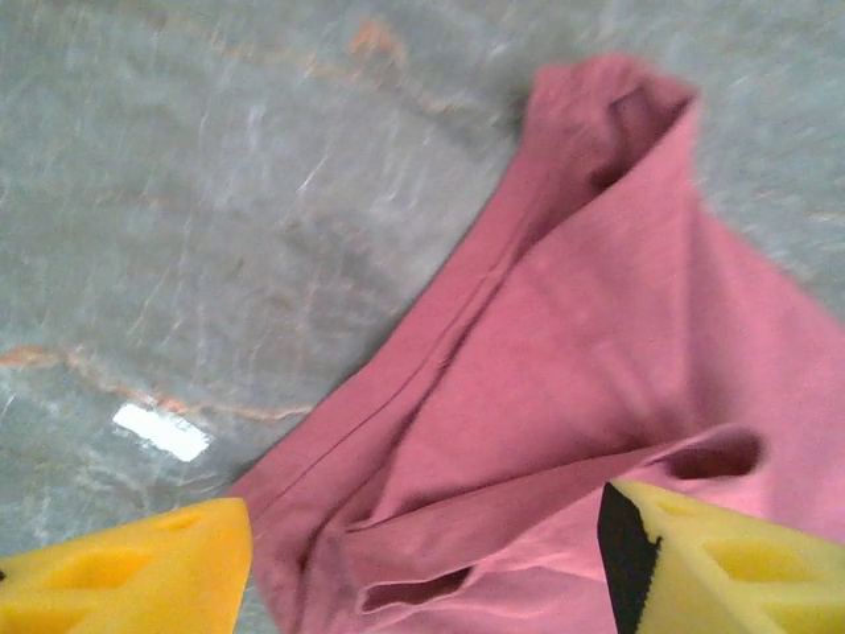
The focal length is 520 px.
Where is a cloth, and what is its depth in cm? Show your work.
Location: (600, 337)
Endpoints: (232, 489), (775, 269)
Apparent size = √((775 − 232)² + (489 − 269)²) = 586 px
True size ≈ 23.9 cm
Depth = focal length × true size / apparent size = 520 × 23.9 / 586 = 21.2 cm
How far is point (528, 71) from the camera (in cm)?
19.2
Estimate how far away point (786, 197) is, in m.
0.216
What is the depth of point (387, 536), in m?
0.189
